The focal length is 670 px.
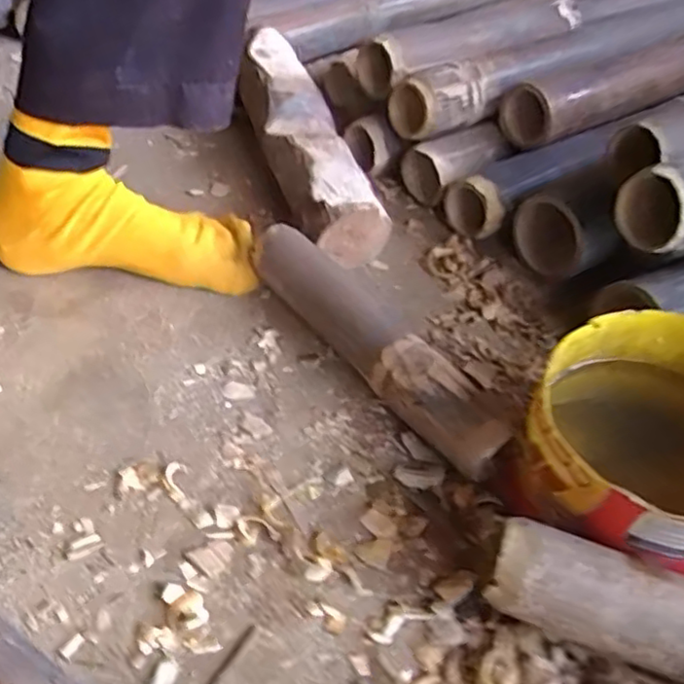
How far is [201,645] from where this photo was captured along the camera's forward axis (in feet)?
1.16

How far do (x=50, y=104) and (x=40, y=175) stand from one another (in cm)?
5.1

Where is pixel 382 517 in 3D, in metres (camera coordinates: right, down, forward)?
(0.026, 0.111, 0.419)

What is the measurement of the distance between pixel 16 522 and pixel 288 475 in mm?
170

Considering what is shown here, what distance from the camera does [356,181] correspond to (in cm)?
58.0

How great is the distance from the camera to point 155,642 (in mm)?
352

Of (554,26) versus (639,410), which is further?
(554,26)

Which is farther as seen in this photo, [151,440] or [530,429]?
[151,440]

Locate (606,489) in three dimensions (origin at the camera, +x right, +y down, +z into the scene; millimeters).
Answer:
(134, 76, 344)

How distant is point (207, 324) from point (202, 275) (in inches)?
1.52

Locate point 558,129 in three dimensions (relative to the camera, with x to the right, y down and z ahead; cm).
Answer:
(19.7, -19.3, 62.4)

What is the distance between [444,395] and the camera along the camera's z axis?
43.3 centimetres

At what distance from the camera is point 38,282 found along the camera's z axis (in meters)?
0.52

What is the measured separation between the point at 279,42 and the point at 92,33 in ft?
1.01

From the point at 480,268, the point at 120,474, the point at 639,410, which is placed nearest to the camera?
the point at 120,474

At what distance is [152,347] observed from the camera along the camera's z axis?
19.63 inches

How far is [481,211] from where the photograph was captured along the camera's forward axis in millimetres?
596

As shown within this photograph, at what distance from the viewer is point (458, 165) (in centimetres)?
63.0

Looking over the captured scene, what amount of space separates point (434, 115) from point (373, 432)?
30.6cm

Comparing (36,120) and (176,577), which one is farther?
(36,120)

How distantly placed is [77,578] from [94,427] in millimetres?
106

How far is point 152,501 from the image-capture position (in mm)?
412

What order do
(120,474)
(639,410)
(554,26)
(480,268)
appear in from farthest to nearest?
(554,26) > (480,268) > (639,410) > (120,474)
